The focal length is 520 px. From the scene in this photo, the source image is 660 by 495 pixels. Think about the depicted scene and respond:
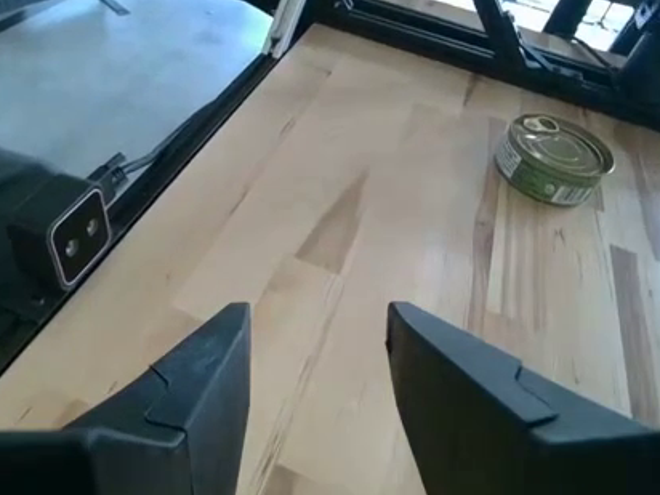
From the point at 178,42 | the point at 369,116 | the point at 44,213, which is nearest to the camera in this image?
the point at 44,213

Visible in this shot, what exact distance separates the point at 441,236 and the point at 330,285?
0.102 metres

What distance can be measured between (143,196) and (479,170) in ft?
0.904

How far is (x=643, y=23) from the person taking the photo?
0.519 m

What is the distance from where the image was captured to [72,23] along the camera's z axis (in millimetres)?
2117

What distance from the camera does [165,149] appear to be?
0.378 meters

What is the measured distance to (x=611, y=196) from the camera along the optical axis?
0.466 m

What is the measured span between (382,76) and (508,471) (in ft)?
1.673

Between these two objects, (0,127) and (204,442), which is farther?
(0,127)

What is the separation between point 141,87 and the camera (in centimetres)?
188.9

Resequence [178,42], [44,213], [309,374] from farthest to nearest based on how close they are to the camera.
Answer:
[178,42], [309,374], [44,213]

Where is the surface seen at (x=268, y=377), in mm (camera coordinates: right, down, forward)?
(-33, 68, 271)

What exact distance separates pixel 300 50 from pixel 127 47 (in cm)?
185.1

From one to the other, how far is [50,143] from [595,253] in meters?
1.631

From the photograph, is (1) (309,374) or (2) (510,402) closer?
(2) (510,402)

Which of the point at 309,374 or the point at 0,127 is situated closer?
the point at 309,374

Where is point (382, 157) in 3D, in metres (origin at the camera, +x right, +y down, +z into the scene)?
(0.041, -0.074, 0.432)

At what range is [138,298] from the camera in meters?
0.284

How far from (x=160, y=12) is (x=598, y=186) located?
2392 millimetres

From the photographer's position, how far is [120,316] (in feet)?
0.898

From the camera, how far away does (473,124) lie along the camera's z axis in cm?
50.3

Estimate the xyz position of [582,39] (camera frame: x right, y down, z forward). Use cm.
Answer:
(29.9, -25.0, 64.5)

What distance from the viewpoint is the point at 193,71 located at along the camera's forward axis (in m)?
2.046
